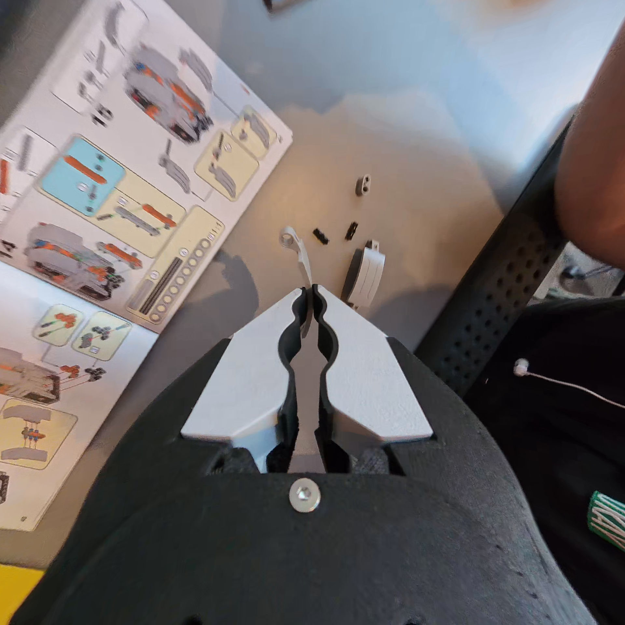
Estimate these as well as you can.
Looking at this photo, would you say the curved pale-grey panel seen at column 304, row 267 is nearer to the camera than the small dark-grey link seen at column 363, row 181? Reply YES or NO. YES
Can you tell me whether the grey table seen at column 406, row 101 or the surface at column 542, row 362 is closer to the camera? grey table seen at column 406, row 101
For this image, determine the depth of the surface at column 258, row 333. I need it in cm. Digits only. 9.8
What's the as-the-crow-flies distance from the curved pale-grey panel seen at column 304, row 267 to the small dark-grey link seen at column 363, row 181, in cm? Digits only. 14.2
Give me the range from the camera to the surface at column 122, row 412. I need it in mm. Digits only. 206
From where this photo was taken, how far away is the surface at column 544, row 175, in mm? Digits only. 292
